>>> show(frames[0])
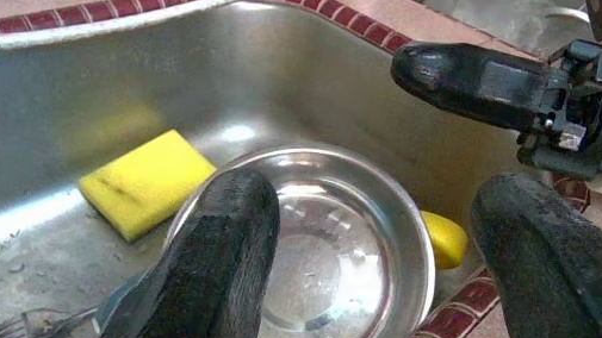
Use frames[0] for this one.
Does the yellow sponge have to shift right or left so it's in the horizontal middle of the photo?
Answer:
right
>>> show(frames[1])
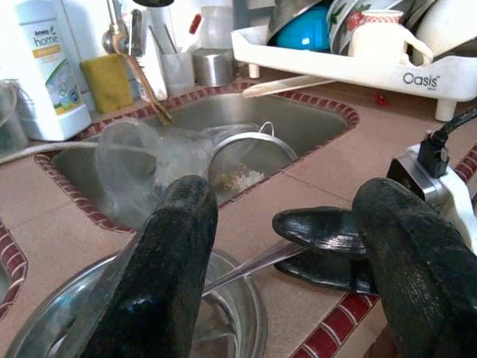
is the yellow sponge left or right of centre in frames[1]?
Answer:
left
